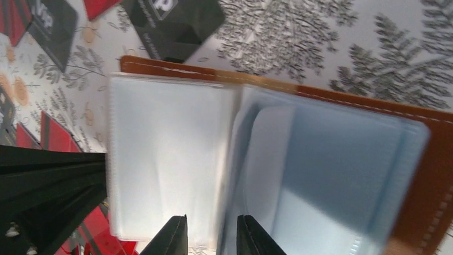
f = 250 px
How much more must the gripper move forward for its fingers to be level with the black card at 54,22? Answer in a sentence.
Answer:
In the gripper's forward direction, the gap from the tips to the black card at 54,22 measures 14.1 cm.
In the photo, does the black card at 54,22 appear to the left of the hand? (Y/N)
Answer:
Y
